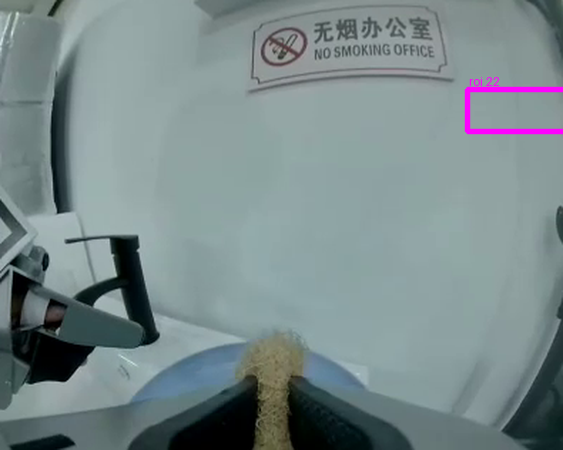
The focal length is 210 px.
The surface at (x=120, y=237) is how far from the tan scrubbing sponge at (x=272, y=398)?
The tan scrubbing sponge at (x=272, y=398) and the surface at (x=120, y=237) are 0.295 m apart.
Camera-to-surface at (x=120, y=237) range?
The picture puts the surface at (x=120, y=237) at a depth of 0.261 m.
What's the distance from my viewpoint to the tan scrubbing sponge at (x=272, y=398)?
Along the camera's viewing axis, the tan scrubbing sponge at (x=272, y=398) is 0.083 m out.
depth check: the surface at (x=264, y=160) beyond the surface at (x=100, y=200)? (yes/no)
no
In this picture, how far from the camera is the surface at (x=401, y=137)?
The z-distance from the camera to the surface at (x=401, y=137) is 0.228 m.
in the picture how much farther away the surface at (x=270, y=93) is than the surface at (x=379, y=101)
The surface at (x=270, y=93) is more remote from the camera than the surface at (x=379, y=101) by 0.047 m.
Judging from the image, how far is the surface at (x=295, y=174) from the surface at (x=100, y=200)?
The Euclidean distance from the surface at (x=295, y=174) to the surface at (x=100, y=200) measures 0.493 m.
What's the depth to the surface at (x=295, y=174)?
The range from the camera to the surface at (x=295, y=174) is 0.278 m.
